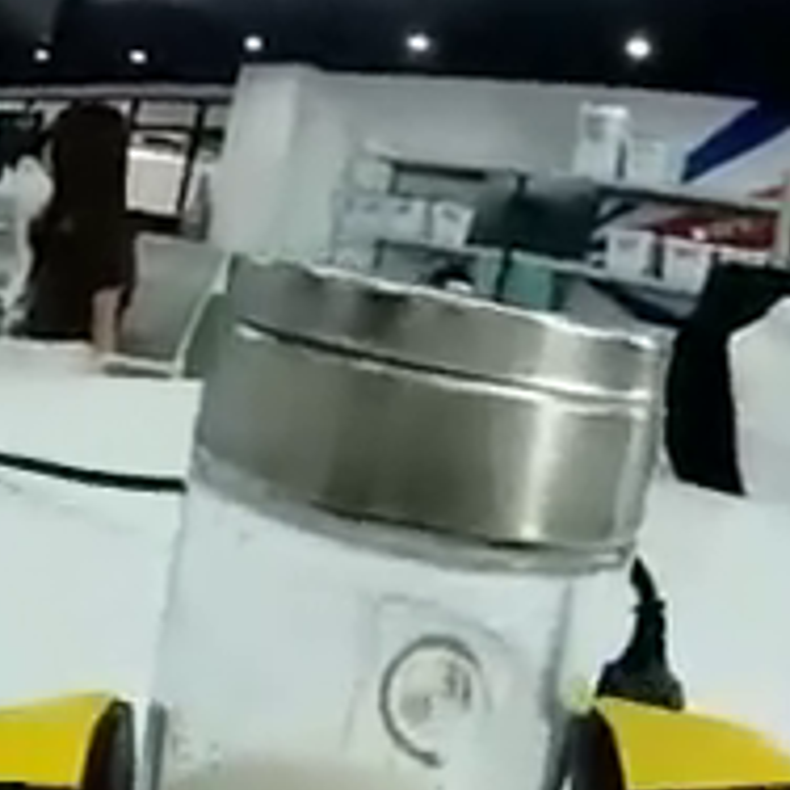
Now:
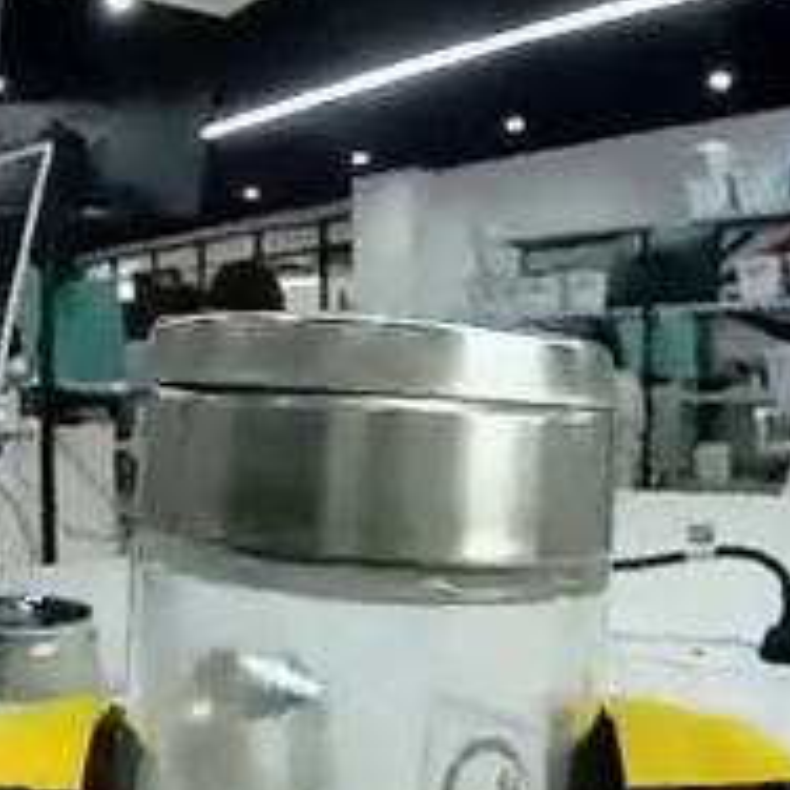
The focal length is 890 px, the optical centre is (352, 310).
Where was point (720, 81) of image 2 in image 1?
[637, 49]
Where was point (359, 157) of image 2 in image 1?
[252, 42]
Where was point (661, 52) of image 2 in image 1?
[586, 5]
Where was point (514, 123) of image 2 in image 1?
[418, 43]
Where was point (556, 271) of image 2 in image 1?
[425, 197]
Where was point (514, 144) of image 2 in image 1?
[413, 64]
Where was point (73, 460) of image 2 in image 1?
out of view
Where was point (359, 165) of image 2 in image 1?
[250, 51]
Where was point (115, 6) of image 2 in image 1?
out of view
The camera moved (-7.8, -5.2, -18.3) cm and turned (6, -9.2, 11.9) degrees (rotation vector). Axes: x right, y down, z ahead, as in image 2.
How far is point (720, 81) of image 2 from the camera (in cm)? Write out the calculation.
In image 1: (637, 49)
Lens distortion: too large to triangulate
Depth ≈ 517.7 cm
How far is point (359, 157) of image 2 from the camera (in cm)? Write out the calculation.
In image 1: (252, 42)
Lens distortion: too large to triangulate
Depth ≈ 654.2 cm
